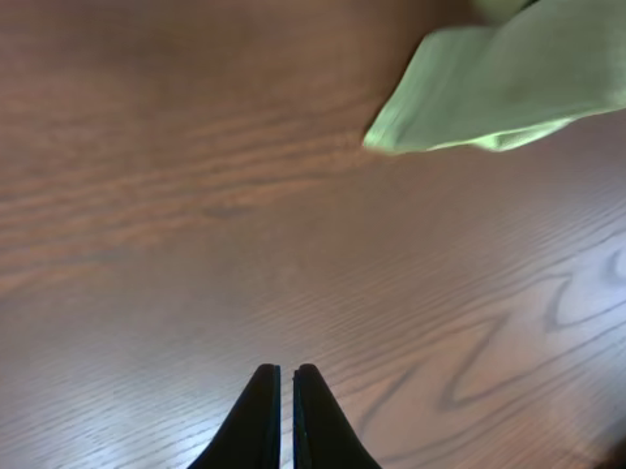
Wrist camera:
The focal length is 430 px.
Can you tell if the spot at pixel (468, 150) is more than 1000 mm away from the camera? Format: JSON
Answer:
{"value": false}
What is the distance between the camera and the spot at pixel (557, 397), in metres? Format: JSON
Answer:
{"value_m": 0.435}
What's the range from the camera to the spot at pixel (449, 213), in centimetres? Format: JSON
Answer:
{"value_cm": 39.7}
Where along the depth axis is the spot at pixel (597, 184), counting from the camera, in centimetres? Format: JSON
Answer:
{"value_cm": 46.5}
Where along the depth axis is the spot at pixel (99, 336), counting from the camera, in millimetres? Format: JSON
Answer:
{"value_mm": 289}
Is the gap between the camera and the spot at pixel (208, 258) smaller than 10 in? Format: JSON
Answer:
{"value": false}
